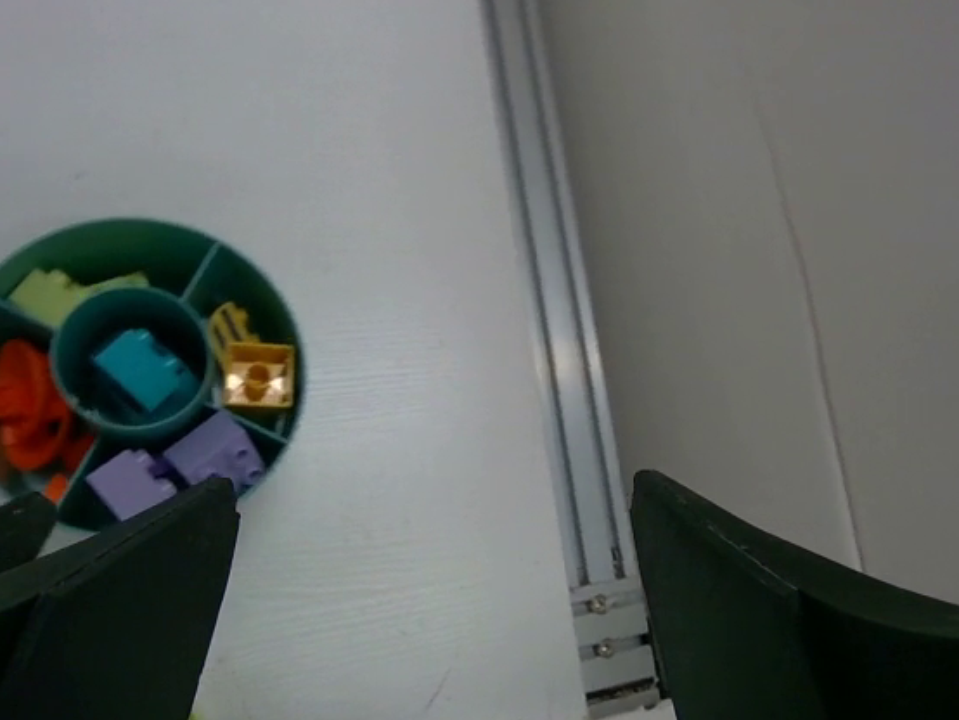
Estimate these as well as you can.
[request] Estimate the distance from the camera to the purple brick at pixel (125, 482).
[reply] around 28.0 centimeters
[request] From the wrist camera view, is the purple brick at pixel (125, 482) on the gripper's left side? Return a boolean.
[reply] true
